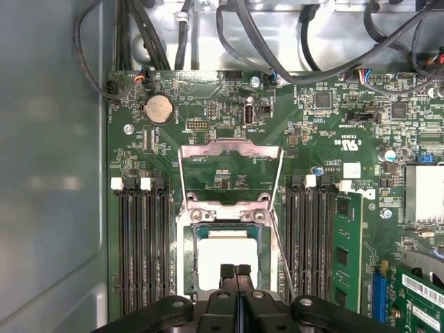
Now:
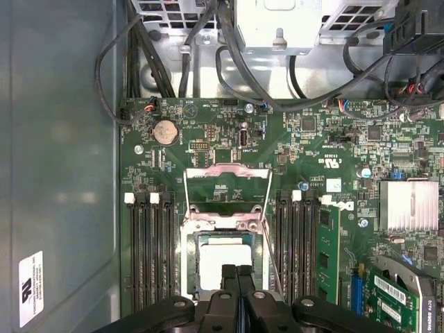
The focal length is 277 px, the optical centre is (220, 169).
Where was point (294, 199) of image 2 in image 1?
[307, 185]
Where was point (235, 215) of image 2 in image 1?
[239, 204]
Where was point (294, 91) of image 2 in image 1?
[306, 64]
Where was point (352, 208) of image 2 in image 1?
[373, 197]
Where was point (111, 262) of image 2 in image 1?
[96, 257]
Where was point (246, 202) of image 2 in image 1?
[252, 189]
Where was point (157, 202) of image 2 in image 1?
[148, 188]
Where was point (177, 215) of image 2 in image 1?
[172, 204]
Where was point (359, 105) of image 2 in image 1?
[381, 78]
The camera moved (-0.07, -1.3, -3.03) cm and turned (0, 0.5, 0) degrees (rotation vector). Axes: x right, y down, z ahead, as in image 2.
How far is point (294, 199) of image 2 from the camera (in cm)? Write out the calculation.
Same point in image 1: (307, 185)
Lens distortion: small
With the camera's turn undone = (307, 185) rotated by (0, -0.5, 0) degrees = (304, 185)
Shift in y = 185 - 199 = -14 px
Pixels from centre = 185 - 169 = 16 px
Depth = (focal length · move down - pixels from centre · move ahead) / shift = (277 · (-1.3) - 16 · (-3.03)) / (-14) = (-360.1 - (-48.48)) / (-14) = -311.62 / (-14) = 22.3 cm
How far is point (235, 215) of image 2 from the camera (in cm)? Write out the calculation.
Same point in image 1: (239, 204)
Lens distortion: small
With the camera's turn undone = (239, 204) rotated by (0, -0.5, 0) degrees = (237, 204)
Shift in y = 204 - 215 = -11 px
Pixels from centre = 204 - 169 = 35 px
Depth = (focal length · move down - pixels from centre · move ahead) / shift = (277 · (-1.3) - 35 · (-3.03)) / (-11) = (-360.1 - (-106.05)) / (-11) = -254.05 / (-11) = 23.1 cm
